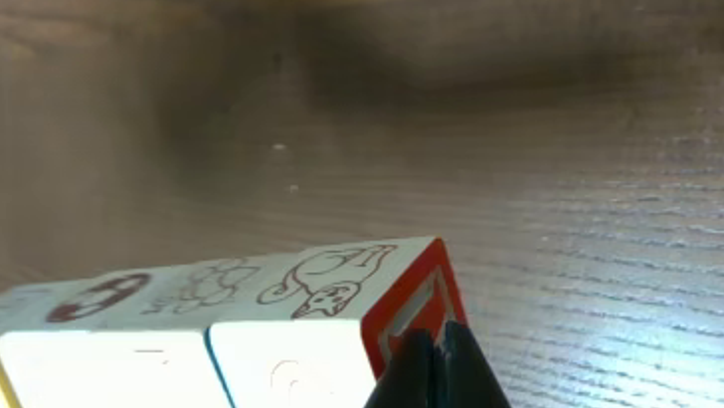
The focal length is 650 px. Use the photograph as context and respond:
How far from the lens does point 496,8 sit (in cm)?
19.1

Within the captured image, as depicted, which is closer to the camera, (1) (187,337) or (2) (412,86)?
(1) (187,337)

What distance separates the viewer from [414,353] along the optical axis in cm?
8.3

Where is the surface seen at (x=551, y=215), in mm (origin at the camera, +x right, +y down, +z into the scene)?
(55, 3, 185)

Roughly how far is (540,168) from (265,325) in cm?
11.0

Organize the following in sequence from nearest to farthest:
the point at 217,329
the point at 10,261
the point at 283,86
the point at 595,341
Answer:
the point at 217,329 → the point at 595,341 → the point at 283,86 → the point at 10,261

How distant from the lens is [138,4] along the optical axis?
31.9 cm

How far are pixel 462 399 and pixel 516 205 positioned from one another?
0.421 feet

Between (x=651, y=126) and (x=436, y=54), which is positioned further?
(x=436, y=54)

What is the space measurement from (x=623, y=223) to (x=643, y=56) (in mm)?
45

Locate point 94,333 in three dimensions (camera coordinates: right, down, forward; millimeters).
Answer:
(-49, 23, 127)

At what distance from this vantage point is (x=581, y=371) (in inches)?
7.22

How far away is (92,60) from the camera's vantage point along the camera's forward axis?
350mm

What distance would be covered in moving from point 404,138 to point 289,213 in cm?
6.4

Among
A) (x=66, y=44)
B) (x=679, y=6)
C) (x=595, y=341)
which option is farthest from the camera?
(x=66, y=44)

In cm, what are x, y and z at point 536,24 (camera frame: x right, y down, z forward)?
(5.1, -5.3, 18.3)

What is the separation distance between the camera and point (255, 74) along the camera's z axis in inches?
10.46

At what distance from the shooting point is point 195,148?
295mm

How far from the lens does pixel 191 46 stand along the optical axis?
29.2cm

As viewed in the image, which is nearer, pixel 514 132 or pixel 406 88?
pixel 514 132

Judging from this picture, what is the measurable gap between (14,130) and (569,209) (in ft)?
1.187

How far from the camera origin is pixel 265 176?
0.265m

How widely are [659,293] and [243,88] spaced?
180 millimetres
